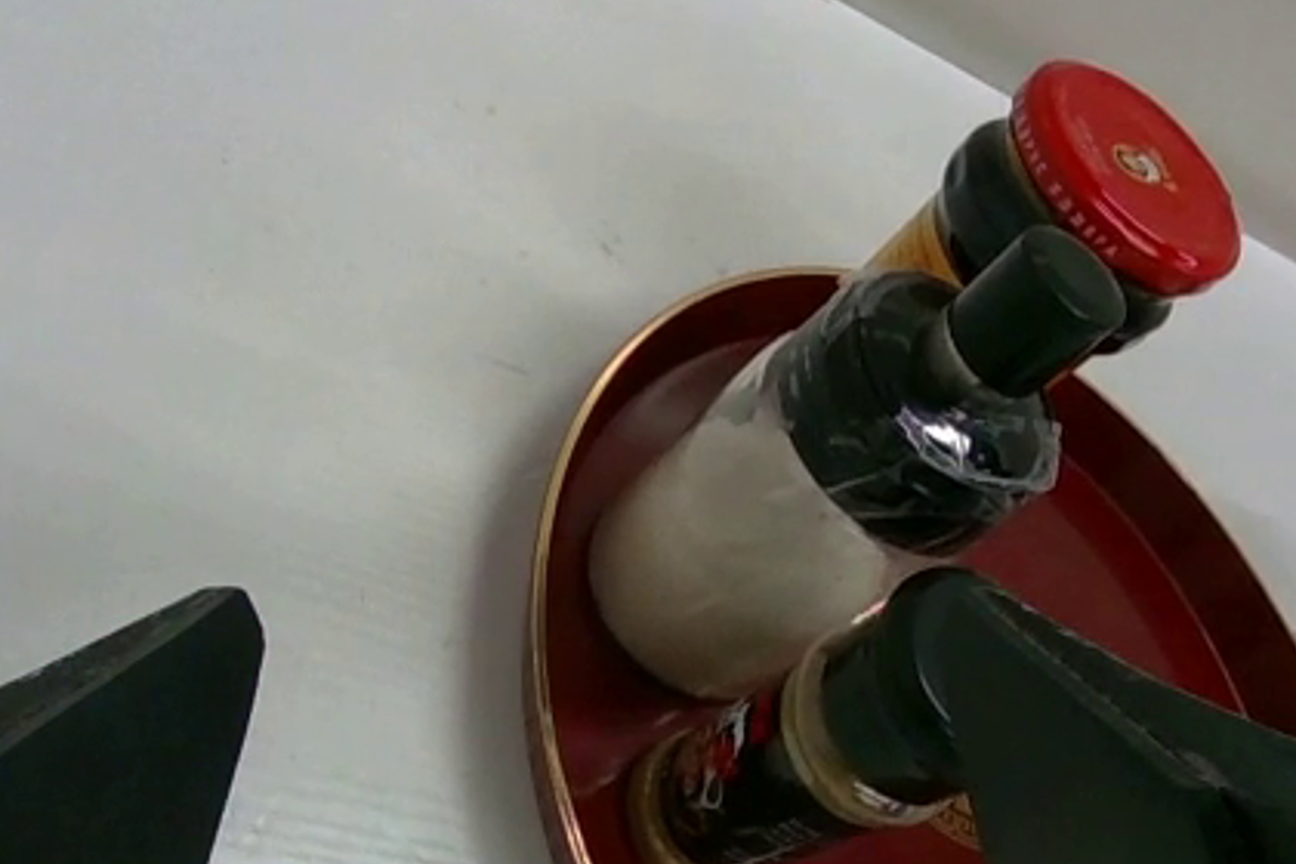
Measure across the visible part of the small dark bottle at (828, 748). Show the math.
Physical span ≈ 3.2 cm
Opposite edges: (785, 683), (880, 827)
Apparent span = √((880 - 785)² + (827 - 683)²) = 173 px
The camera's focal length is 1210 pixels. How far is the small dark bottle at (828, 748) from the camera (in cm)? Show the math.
Distance = focal length · physical span / apparent span = 1210 · 3.2 / 173 = 22.4 cm
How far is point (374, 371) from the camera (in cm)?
31.8
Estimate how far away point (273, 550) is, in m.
0.279
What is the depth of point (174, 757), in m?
0.124
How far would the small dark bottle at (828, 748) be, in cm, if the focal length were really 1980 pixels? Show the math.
Distance = focal length · physical span / apparent span = 1980 · 3.2 / 173 = 36.6 cm
